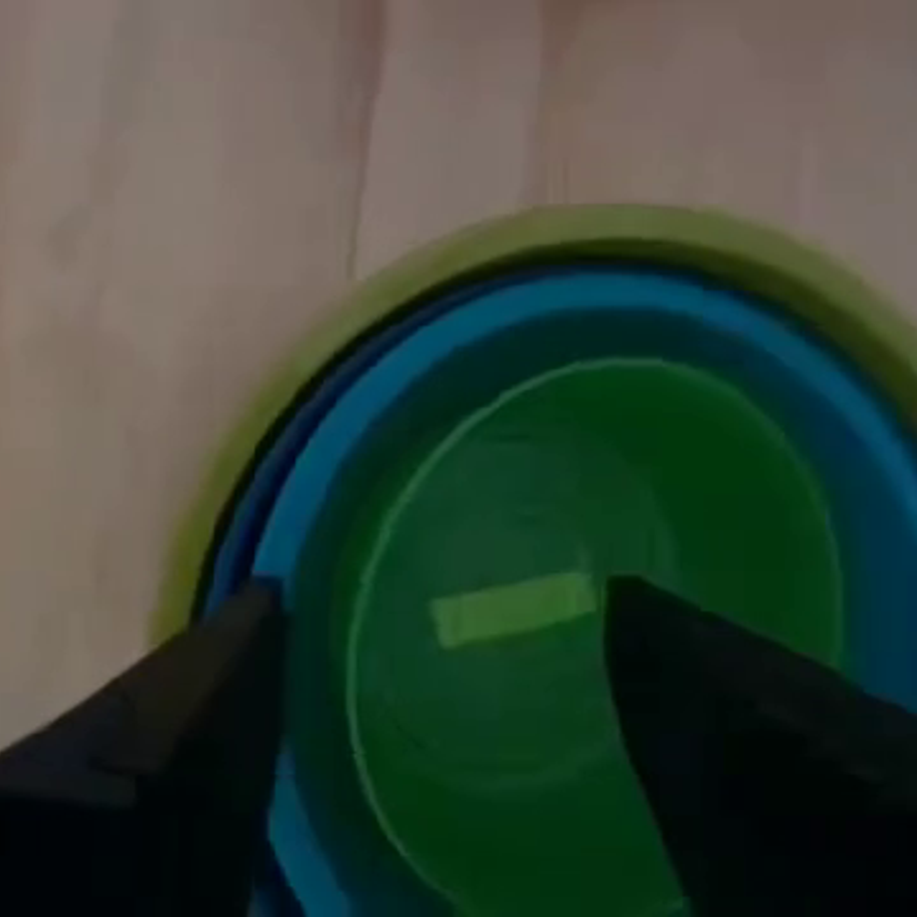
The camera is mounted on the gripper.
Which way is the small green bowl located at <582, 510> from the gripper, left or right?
From what I can see, right.

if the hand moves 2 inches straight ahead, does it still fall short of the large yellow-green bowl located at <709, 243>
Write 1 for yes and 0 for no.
1

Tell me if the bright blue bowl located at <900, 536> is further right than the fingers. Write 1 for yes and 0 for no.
1

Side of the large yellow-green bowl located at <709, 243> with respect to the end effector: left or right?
Hmm, right.

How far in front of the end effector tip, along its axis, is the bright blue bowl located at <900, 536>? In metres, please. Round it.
0.06 metres forward.

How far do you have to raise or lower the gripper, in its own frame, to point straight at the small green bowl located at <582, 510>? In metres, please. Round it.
It's 0.03 metres down in the gripper's frame.

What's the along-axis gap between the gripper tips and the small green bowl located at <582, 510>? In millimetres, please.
Roughly 96 millimetres.

